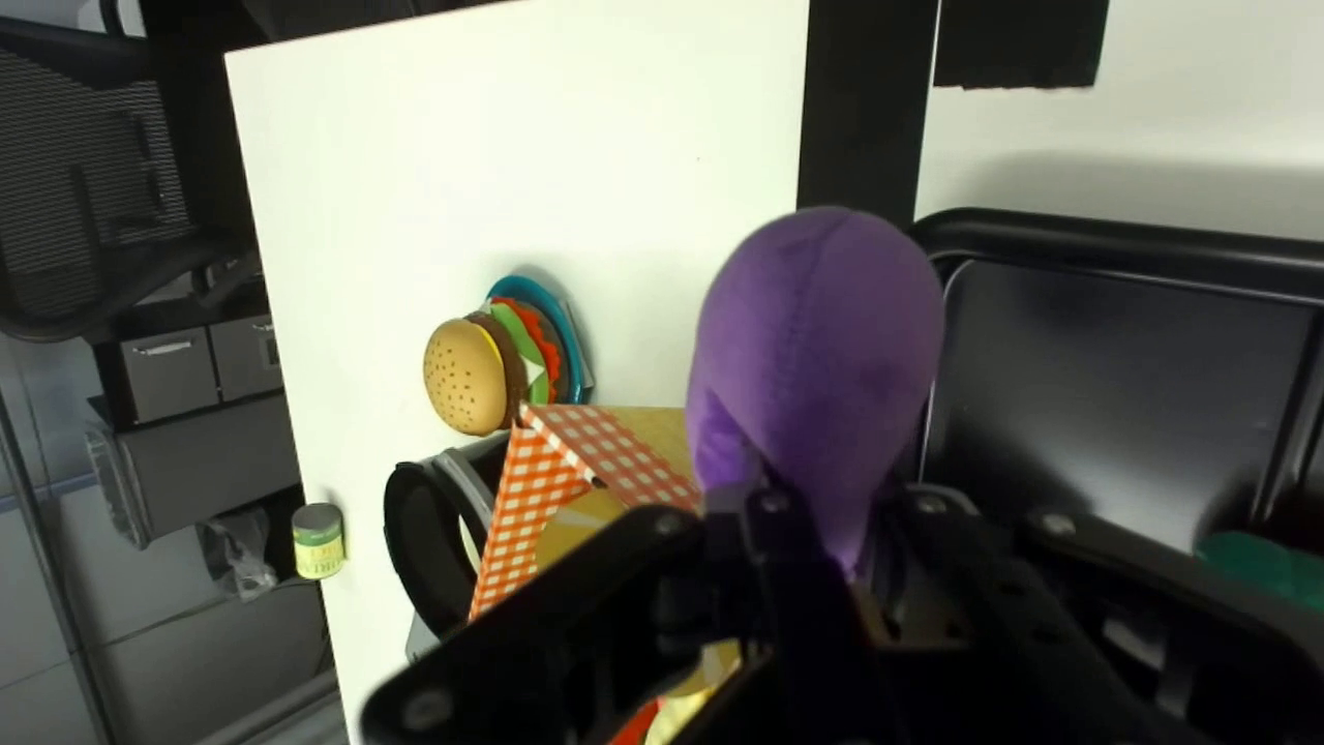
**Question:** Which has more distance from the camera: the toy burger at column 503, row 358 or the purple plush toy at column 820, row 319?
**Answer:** The toy burger

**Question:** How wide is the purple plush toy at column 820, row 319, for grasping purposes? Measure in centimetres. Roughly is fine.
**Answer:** About 5 cm

